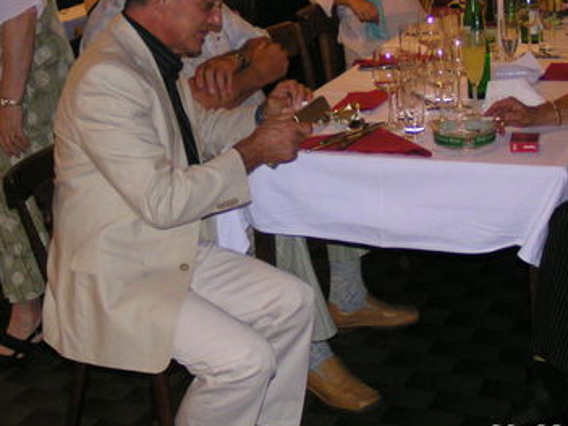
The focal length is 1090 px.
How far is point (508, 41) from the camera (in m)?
3.166
